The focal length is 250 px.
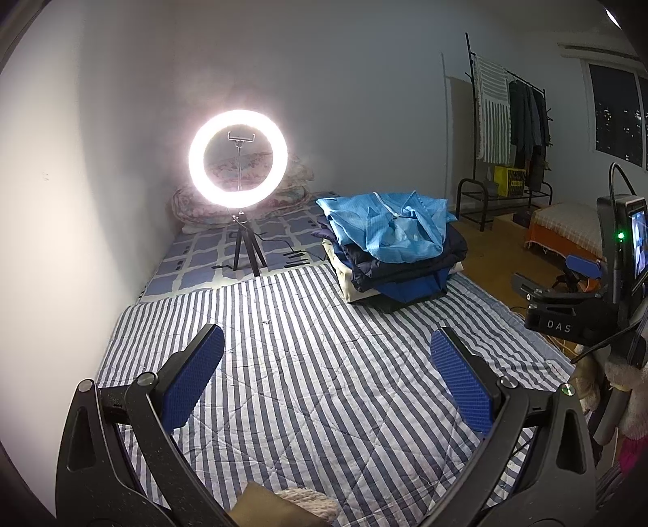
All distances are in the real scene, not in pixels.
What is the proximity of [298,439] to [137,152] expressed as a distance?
111.9 cm

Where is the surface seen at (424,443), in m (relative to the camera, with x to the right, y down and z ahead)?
(0.144, 0.264, 0.263)

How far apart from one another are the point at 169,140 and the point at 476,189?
2.487 meters

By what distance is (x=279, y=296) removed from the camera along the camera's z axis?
623 mm

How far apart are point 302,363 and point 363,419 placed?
0.155 metres

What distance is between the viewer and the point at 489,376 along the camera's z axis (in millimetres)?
65

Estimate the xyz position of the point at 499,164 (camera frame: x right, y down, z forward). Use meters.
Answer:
(1.734, -0.920, 1.894)

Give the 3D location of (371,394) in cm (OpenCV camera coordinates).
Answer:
(7.8, 22.0, 35.7)

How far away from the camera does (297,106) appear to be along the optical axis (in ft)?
5.072

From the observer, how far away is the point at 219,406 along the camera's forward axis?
0.333 m

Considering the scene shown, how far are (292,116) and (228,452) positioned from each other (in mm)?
1833

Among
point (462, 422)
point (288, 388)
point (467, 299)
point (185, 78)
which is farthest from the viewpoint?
point (185, 78)

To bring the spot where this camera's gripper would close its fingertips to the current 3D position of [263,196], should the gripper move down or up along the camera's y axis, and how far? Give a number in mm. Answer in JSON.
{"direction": "up", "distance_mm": 206}

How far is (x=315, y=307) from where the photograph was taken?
22.78 inches

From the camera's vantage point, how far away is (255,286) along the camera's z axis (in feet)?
2.193

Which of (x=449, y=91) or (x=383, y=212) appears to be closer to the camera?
(x=383, y=212)

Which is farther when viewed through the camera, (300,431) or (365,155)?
(365,155)

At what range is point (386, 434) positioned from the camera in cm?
28.8

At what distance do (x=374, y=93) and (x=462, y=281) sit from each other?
1733 millimetres

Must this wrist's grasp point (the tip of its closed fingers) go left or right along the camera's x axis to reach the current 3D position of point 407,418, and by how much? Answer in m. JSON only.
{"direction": "right", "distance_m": 0.127}

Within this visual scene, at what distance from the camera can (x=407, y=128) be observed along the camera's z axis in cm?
186.4

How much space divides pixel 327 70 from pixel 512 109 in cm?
186.8

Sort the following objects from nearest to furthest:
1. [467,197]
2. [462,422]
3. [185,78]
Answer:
[462,422] → [185,78] → [467,197]

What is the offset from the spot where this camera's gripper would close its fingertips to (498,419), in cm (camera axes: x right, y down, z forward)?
(4.9, 1.0, -8.4)

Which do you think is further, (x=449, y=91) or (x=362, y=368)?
(x=449, y=91)

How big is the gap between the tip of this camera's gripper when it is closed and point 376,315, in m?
0.430

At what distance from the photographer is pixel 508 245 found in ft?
5.080
